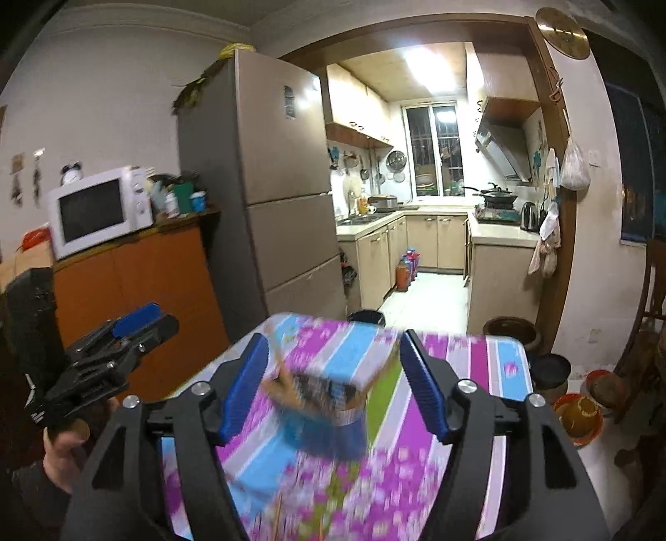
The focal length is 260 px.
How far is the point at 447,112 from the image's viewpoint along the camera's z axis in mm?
2713

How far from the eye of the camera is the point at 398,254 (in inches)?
106.93

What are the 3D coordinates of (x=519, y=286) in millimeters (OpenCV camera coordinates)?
(1183, 98, 1303)

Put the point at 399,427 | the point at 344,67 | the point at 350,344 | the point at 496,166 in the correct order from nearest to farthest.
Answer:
the point at 399,427, the point at 350,344, the point at 344,67, the point at 496,166

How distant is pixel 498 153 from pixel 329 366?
7.667 feet

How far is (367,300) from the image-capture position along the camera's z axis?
2032 mm

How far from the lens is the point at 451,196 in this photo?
3.10m

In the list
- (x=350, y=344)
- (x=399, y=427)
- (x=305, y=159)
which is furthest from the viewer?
(x=305, y=159)

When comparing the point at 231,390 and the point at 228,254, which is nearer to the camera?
the point at 231,390

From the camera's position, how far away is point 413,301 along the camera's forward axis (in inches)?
95.62

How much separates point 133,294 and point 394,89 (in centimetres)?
321.3

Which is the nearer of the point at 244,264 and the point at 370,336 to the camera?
the point at 370,336

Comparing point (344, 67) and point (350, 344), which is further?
point (344, 67)

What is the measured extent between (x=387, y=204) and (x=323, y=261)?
190.3cm

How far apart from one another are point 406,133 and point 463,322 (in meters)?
2.56

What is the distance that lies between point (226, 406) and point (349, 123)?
229.3cm

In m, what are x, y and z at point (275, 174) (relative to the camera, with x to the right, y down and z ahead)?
(-0.233, -0.392, 0.976)

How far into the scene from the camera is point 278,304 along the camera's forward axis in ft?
3.46

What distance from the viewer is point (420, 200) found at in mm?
3312

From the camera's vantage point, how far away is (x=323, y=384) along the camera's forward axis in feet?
1.18

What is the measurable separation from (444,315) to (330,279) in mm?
1273

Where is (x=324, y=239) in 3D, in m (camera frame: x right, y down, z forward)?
(-0.045, -0.156, 1.286)

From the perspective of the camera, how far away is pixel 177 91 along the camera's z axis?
1004mm
